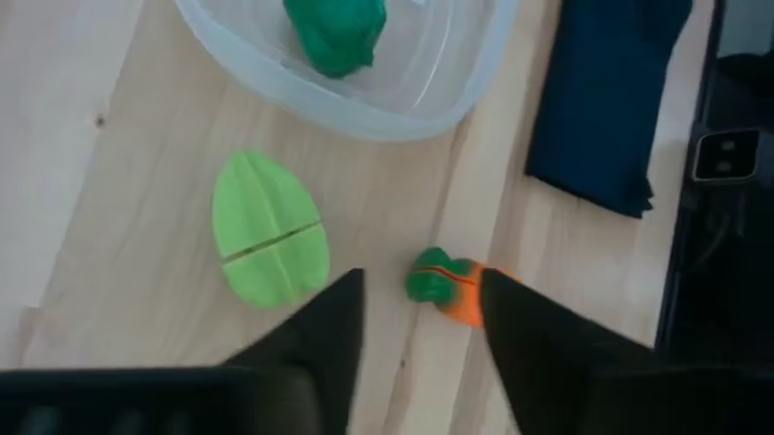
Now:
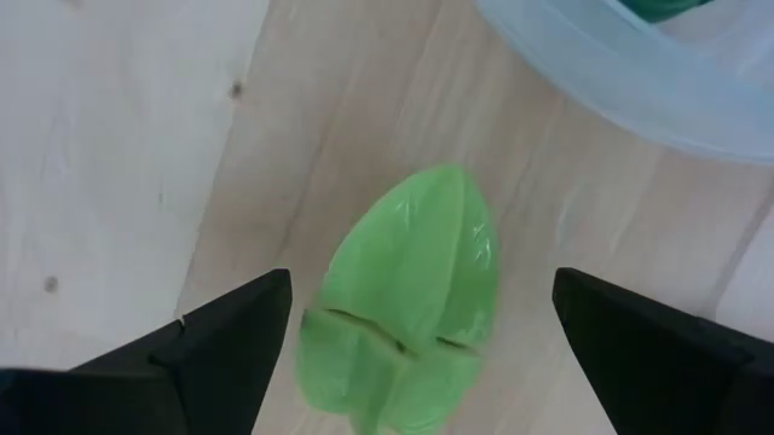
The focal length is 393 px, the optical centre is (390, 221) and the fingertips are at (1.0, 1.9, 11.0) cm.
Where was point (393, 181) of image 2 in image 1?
[217, 174]
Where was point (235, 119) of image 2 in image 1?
[99, 138]
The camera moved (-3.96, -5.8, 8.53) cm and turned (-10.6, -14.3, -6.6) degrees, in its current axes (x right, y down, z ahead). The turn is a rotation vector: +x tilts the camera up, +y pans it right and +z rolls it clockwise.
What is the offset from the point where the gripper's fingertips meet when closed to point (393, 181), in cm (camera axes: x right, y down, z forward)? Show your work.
In image 1: (217, 174)
Lens distortion: small
Corrected for the turn = (217, 174) rotated by (10.6, 14.3, 6.6) degrees = (330, 90)
Shift in y = 90 - 181 = -91 px
Pixels from centre = 90 - 221 = -131 px
Depth = (focal length × move down - pixels from centre × move ahead) / shift = (393 × (-5.8) - (-131) × 8.53) / (-91) = (-2279.4 - (-1117.43)) / (-91) = -1161.97 / (-91) = 12.8 cm
Right of the camera = (x - centre x) × depth / focal length = (393 - 390) × 12.8 / 393 = 0.1 cm
Down from the camera = (y - centre y) × depth / focal length = (181 - 221) × 12.8 / 393 = -1.3 cm
Offset = (right, down, depth) - fingertips = (0.1, -1.3, 12.8) - (1.0, 1.9, 11.0) = (-0.9, -3.2, 1.8) cm
Between the fingers? no
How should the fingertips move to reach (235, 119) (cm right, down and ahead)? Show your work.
In image 1: (99, 138)
Lens distortion: small
Corrected for the turn = (99, 138) rotated by (10.6, 14.3, 6.6) degrees = (231, 49)
Shift in y = 49 - 119 = -70 px
Pixels from centre = 49 - 221 = -172 px
Depth = (focal length × move down - pixels from centre × move ahead) / shift = (393 × (-5.8) - (-172) × 8.53) / (-70) = (-2279.4 - (-1467.16)) / (-70) = -812.24 / (-70) = 11.6 cm
Right of the camera = (x - centre x) × depth / focal length = (235 - 390) × 11.6 / 393 = -4.6 cm
Down from the camera = (y - centre y) × depth / focal length = (119 - 221) × 11.6 / 393 = -3.0 cm
Offset = (right, down, depth) - fingertips = (-4.6, -3.0, 11.6) - (1.0, 1.9, 11.0) = (-5.6, -4.9, 0.6) cm
Between the fingers? no
